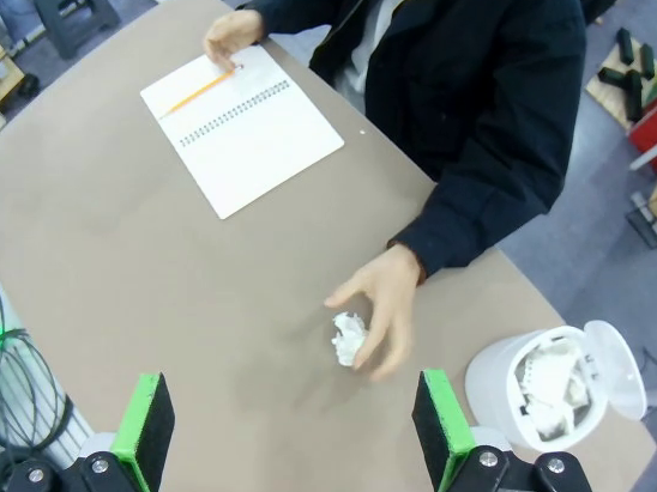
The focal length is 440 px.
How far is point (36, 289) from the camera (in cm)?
54.6
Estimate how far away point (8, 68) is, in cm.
139.2
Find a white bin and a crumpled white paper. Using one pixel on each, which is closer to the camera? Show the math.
White bin: pixel (547, 395), depth ≈ 43.2 cm
Crumpled white paper: pixel (349, 338), depth ≈ 53.2 cm
Compare the depths: 43.2 < 53.2
Closer: white bin
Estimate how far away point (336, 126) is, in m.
0.621
